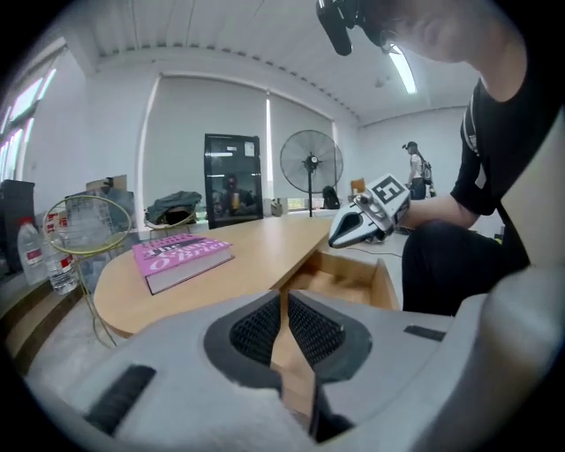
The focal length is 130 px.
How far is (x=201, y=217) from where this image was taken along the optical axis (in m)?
1.552

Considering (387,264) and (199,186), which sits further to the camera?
(199,186)

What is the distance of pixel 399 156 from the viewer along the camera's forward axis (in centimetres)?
238.2

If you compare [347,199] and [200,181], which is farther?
[347,199]

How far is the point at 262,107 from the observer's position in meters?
1.792

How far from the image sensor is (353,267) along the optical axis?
1.126ft

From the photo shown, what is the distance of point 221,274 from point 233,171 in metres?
0.808

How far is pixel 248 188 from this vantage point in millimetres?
908

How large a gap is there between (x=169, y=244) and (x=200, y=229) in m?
1.343

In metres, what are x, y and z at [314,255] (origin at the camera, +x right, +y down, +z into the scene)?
(0.103, 0.097, 0.405)

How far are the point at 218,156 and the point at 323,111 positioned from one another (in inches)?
118.04

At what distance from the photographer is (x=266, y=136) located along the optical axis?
1.910 meters

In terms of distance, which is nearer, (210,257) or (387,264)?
(210,257)

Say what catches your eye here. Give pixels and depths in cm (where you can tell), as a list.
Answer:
- clear bottle (60,265)
- fan (311,163): 152.8 cm

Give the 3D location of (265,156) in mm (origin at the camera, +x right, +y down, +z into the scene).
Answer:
(-260, -1066, 1953)

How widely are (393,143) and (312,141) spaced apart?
2.731 meters

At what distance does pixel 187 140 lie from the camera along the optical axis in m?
1.322

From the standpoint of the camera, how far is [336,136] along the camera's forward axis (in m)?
2.792
